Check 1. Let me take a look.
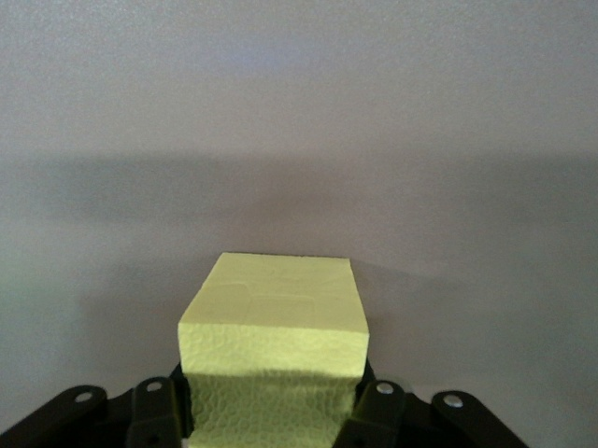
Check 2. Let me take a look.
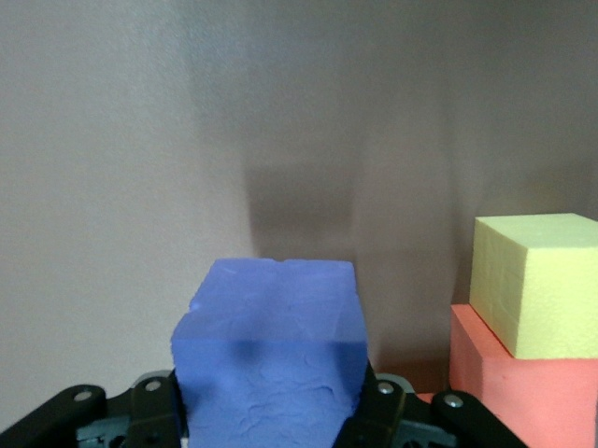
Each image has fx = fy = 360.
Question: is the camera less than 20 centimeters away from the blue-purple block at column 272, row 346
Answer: Yes.

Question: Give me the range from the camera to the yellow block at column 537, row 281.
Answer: 17.2 centimeters.

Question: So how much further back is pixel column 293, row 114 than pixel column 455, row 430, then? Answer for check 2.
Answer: 11.0 centimeters.

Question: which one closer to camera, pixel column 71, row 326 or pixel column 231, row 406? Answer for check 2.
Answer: Pixel column 231, row 406.

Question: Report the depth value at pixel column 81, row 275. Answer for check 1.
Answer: 18.7 centimeters.

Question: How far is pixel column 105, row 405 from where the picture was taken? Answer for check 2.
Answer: 10.8 centimeters.

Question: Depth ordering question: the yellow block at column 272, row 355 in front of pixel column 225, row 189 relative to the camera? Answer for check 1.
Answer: Yes.

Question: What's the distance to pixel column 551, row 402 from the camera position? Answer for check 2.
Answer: 19.3 centimeters.

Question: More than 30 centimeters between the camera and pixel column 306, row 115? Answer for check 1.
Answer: No.

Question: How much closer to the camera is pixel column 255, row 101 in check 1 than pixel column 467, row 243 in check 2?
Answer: 8.6 centimeters.

